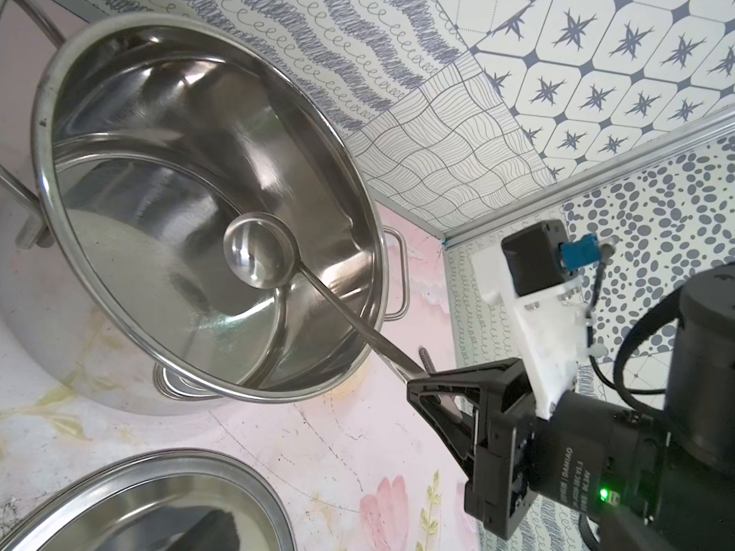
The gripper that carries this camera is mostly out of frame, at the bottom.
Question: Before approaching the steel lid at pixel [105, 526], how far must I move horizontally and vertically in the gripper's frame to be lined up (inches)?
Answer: left 9.3 in / down 7.0 in

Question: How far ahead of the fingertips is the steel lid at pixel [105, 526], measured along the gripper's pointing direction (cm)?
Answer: about 12.8 cm

